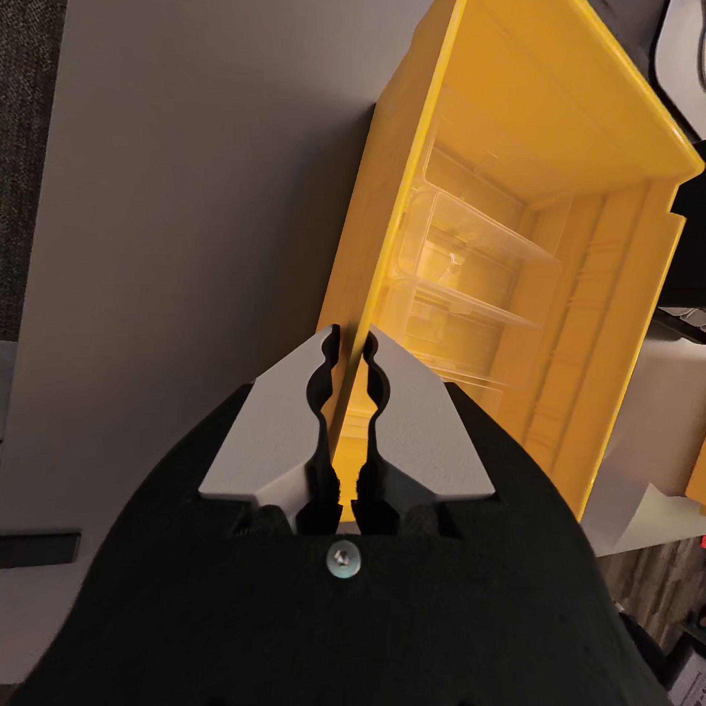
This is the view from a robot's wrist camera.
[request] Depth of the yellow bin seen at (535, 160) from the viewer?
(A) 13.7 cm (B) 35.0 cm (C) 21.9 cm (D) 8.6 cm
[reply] C
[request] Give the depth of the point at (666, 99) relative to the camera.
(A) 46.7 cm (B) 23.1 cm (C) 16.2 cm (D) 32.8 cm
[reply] D
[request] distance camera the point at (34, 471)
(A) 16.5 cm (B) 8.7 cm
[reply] A
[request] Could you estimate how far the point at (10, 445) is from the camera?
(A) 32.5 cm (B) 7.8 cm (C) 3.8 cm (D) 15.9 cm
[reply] D
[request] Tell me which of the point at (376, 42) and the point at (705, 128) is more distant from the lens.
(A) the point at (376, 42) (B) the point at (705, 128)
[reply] B
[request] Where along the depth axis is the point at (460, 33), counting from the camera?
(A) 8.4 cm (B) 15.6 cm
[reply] B
